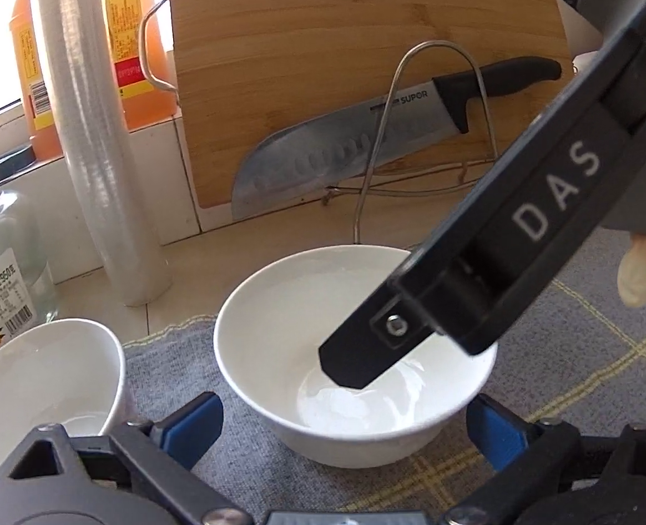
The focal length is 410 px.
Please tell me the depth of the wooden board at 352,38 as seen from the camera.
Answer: about 11 inches
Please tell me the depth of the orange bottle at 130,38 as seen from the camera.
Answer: about 11 inches
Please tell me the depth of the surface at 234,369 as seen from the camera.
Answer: about 6 inches
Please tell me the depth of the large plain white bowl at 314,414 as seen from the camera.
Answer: about 7 inches
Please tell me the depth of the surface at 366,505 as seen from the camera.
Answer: about 6 inches
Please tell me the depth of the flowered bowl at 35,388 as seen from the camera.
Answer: about 7 inches
